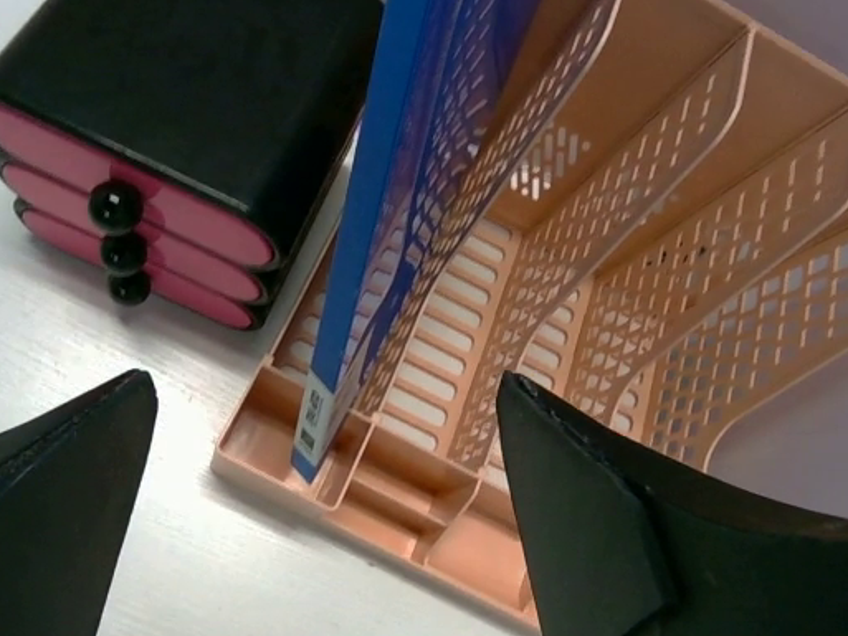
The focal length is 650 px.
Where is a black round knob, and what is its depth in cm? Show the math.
Pixel: (114, 204)
Edges: (116, 180), (116, 233)
Apparent size = 233 - 180 = 53 px
Actual size ≈ 2.9 cm
Depth = focal length · actual size / apparent size = 650 · 2.9 / 53 = 35.6 cm
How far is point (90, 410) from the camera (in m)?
0.115
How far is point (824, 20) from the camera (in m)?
0.440
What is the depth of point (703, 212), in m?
0.481
